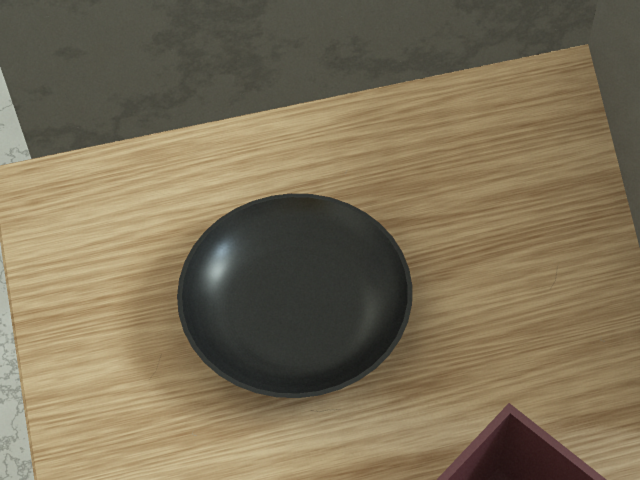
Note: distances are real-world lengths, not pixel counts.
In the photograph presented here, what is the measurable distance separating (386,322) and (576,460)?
0.542ft

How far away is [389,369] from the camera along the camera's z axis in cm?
84.8

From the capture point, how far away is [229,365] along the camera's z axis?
0.835m

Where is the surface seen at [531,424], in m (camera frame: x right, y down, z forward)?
(0.112, 0.098, 0.741)

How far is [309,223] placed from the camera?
2.917 feet

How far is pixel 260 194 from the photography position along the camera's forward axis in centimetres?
91.8

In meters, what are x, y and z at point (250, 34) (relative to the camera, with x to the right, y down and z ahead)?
(-0.067, -0.197, 1.337)

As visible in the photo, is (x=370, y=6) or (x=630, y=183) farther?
(x=370, y=6)

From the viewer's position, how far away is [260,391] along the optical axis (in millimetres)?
814

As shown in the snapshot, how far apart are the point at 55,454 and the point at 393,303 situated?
22.1cm

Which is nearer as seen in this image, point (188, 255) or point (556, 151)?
point (188, 255)

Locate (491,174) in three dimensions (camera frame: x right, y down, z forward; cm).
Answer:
(11.3, -4.3, 92.2)

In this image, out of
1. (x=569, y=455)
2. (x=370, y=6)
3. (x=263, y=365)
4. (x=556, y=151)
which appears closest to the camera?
(x=569, y=455)

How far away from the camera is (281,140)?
37.02 inches

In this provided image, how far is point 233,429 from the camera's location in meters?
0.829

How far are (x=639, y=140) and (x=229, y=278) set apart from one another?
269 millimetres

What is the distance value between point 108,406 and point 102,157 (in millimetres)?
184

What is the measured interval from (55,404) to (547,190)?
1.126ft

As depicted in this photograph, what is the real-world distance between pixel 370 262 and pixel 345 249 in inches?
0.77

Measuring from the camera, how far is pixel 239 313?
86.6cm

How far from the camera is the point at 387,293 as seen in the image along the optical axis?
86.1cm

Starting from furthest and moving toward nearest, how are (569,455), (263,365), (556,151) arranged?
1. (556,151)
2. (263,365)
3. (569,455)
